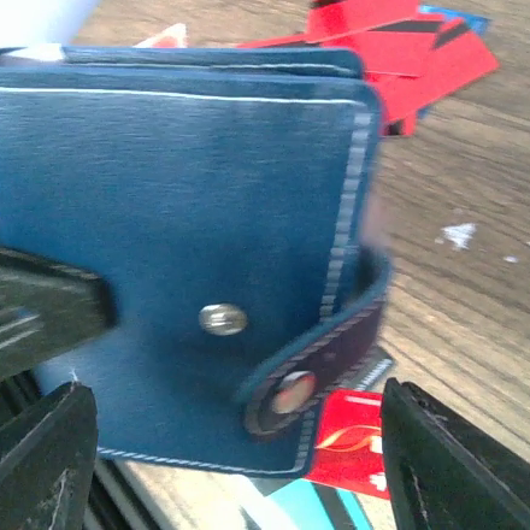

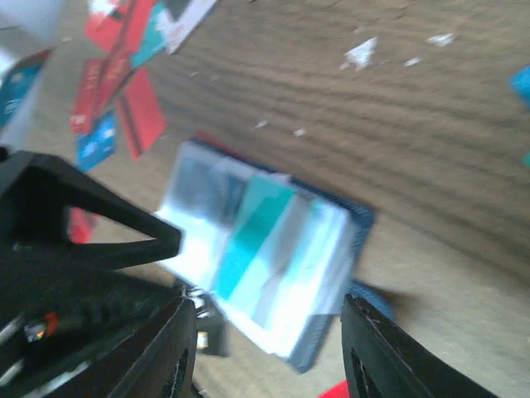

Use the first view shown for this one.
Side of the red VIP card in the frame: right.
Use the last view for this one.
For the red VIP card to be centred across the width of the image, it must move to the right.
